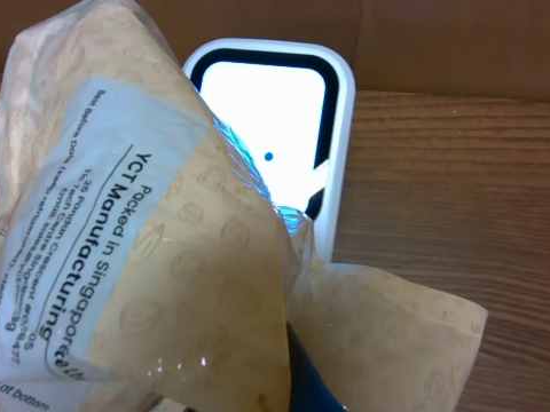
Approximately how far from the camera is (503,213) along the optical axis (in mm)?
228

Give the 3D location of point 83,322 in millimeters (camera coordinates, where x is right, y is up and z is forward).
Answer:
(-33, -20, 63)

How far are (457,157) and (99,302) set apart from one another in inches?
9.48

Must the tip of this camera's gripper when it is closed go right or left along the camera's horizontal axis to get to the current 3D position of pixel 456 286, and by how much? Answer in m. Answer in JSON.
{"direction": "right", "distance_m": 0.106}

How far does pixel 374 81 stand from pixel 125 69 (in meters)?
0.218

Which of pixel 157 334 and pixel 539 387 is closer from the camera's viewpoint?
pixel 157 334

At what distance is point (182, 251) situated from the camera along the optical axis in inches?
2.75

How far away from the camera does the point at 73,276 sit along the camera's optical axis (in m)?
0.065

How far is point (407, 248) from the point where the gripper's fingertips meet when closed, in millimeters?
154

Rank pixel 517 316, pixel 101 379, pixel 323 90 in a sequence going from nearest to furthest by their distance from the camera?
pixel 101 379 → pixel 323 90 → pixel 517 316

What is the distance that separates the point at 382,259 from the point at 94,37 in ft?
0.616

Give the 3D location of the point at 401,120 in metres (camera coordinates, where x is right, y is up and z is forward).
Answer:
(0.088, 0.060, 0.261)

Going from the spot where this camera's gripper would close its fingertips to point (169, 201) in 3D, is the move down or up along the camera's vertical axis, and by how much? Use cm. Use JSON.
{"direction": "up", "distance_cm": 3.5}

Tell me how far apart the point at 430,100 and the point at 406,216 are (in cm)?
9.2

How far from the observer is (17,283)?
2.62 inches

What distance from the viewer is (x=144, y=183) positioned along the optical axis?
0.072 m

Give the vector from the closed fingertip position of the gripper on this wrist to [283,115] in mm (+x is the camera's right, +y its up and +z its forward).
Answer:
(7, 77, 79)

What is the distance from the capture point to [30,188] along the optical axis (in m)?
0.078

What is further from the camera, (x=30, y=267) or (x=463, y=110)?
(x=463, y=110)

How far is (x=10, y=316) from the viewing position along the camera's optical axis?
0.212ft

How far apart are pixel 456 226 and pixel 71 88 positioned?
216 millimetres

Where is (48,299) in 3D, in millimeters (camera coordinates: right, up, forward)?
(-40, -16, 64)

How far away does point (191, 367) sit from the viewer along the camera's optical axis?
0.219 ft

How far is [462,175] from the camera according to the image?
9.45 inches

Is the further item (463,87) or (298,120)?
(463,87)

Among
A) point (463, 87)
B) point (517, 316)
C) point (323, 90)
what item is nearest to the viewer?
point (323, 90)

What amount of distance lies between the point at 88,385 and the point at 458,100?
277 millimetres
